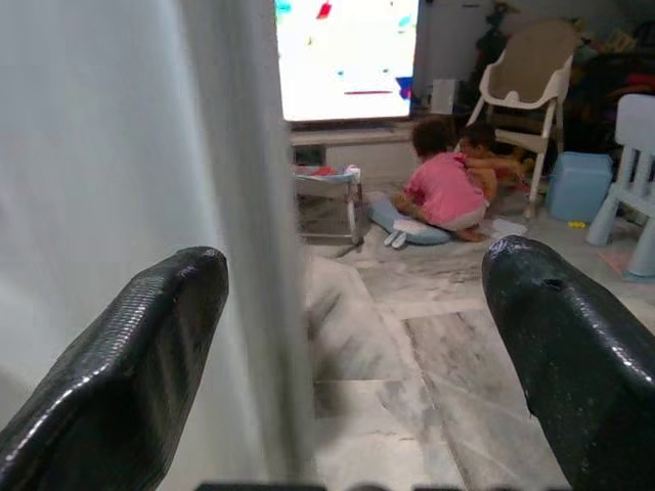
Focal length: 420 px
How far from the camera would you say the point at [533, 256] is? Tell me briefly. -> Its depth is about 0.091m.
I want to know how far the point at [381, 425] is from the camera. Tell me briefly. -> Around 1.033m.
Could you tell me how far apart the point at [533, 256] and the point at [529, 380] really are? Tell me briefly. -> Around 0.026m.
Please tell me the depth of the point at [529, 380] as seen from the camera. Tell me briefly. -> I'd estimate 0.082m.
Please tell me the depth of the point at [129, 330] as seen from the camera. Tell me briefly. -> Estimated at 0.062m.
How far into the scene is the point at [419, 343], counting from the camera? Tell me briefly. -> About 1.283m from the camera.
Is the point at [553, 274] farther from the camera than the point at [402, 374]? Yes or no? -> No
